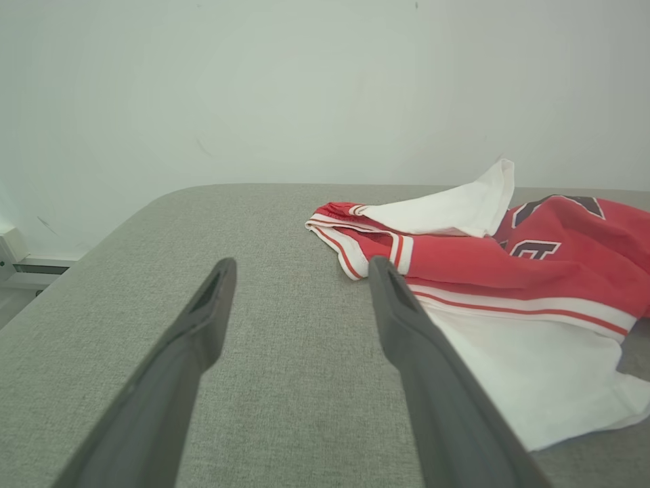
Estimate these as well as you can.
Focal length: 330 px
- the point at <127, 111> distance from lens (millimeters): 645
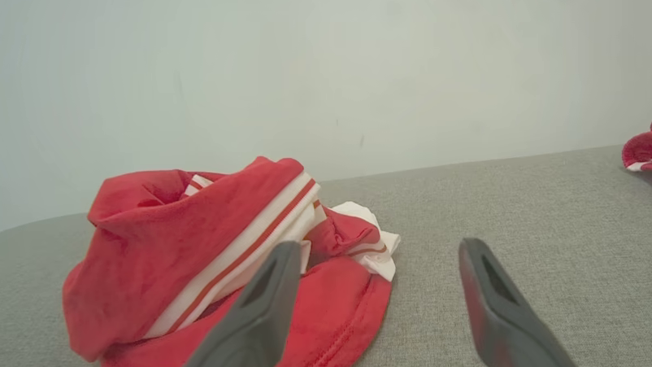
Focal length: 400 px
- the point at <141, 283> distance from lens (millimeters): 230
